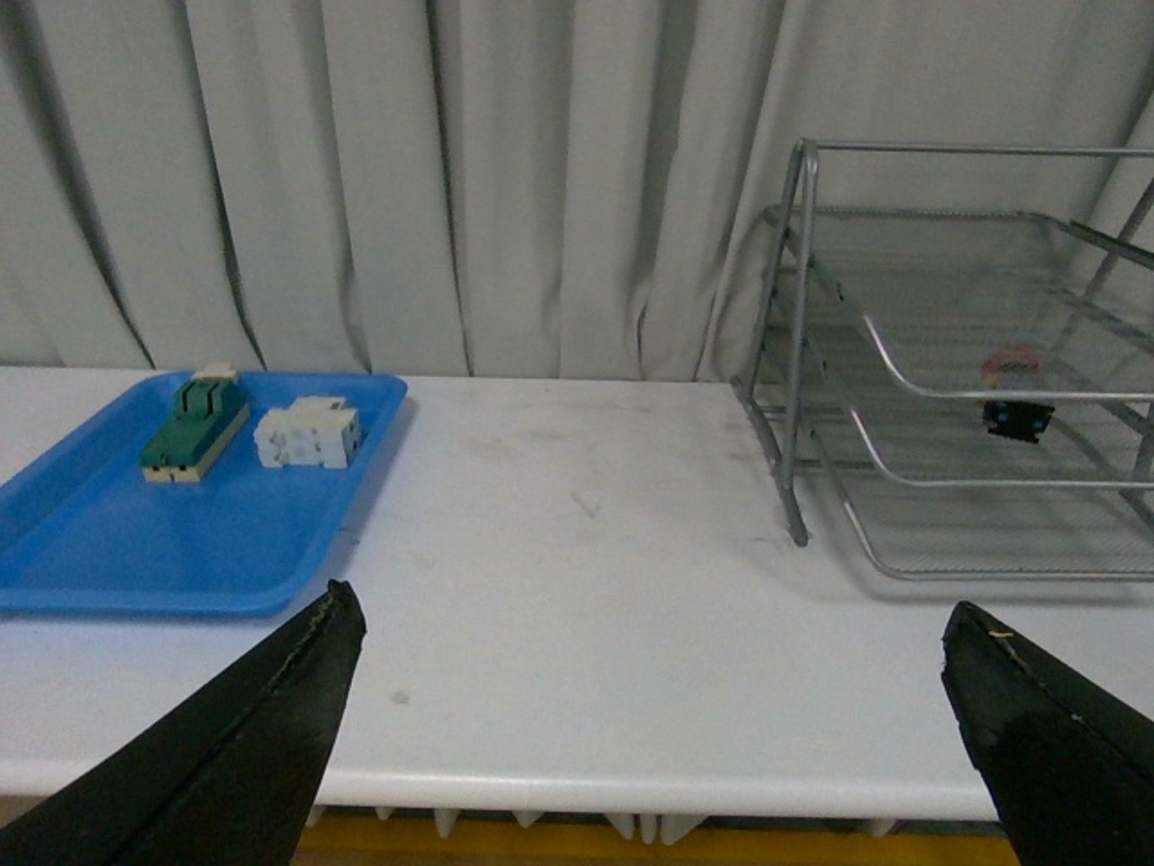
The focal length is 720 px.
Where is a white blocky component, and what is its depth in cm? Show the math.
Pixel: (309, 435)
Opposite edges: (255, 431), (359, 433)
Apparent size = √((359 − 255)² + (433 − 431)²) = 104 px
Actual size ≈ 8.3 cm
Depth = focal length × actual size ÷ apparent size = 720 × 8.3 ÷ 104 = 57.5 cm
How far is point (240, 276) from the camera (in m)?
0.693
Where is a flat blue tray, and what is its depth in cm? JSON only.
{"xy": [164, 497], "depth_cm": 57.3}
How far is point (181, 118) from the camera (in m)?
0.607
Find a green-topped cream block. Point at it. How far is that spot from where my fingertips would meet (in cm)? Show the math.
Where the fingertips would meet: at (639, 595), depth ≈ 10.2 cm
Green-topped cream block: at (195, 428), depth ≈ 59.8 cm
Ahead = object depth − fingertip depth = 59.8 − 10.2 = 49.6 cm
Right of the fingertips ≈ -32.7 cm
Down from the fingertips ≈ -3.4 cm
Straight-line distance = √(ahead² + right² + down²) = √(49.6² + (-32.7)² + (-3.4)²) = 59.5 cm
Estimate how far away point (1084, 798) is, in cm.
7.4
